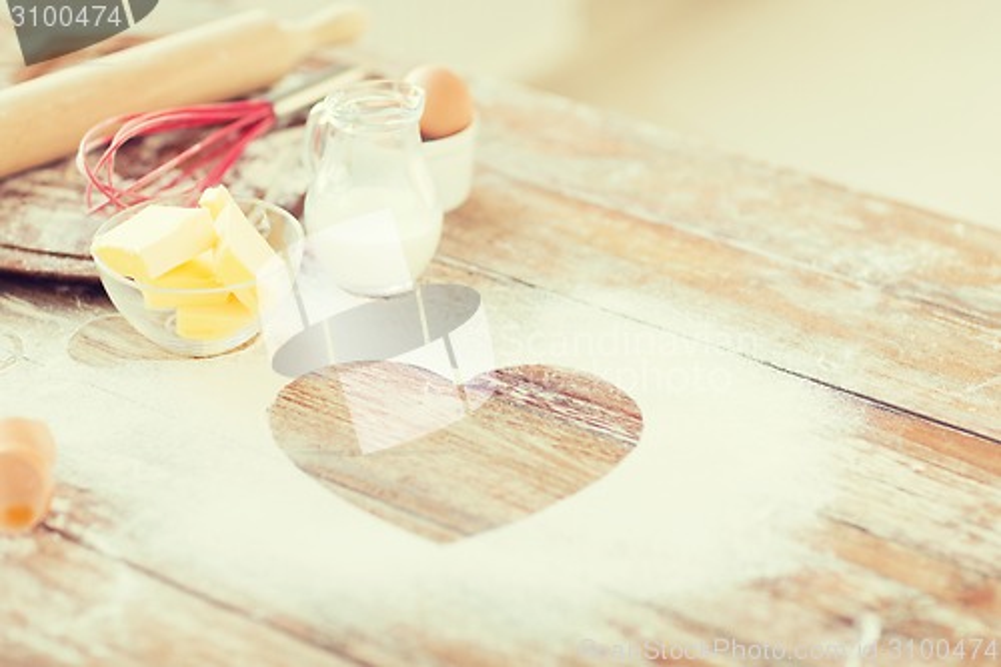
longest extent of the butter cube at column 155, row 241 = 0.058 m
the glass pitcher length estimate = 0.113 m
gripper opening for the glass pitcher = 0.067 m
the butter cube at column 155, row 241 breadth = 0.033 m
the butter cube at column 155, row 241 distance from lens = 0.985 m
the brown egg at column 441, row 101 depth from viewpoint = 1.132 m
